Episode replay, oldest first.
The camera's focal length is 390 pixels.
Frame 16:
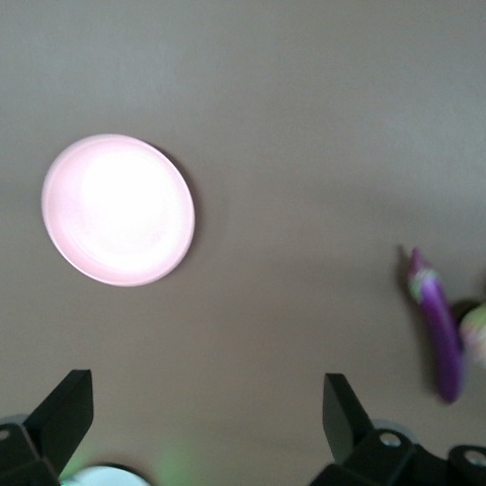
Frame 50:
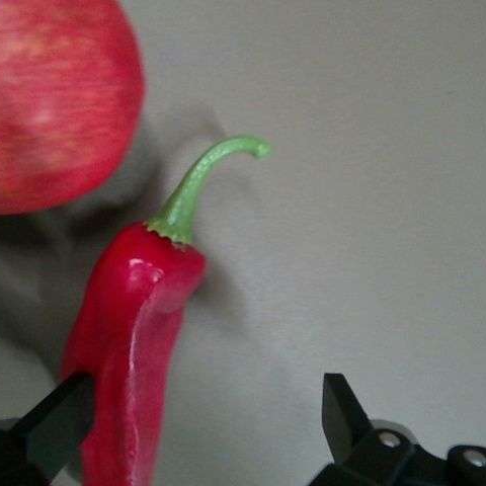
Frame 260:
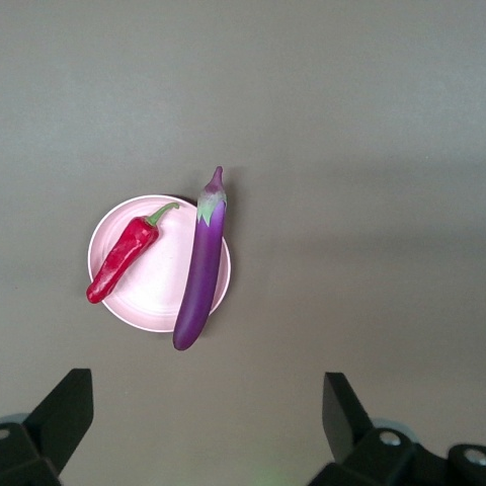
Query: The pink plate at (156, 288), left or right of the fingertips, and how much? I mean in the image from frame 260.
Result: left: 102 mm
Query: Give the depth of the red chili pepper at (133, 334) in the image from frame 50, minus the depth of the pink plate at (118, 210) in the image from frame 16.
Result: -398 mm
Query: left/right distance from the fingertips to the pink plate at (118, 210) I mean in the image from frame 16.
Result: left: 144 mm
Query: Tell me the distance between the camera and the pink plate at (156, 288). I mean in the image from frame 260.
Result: 570 mm
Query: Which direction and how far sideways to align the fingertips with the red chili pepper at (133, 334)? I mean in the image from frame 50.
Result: left: 22 mm
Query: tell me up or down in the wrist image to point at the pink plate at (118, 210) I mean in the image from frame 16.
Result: up
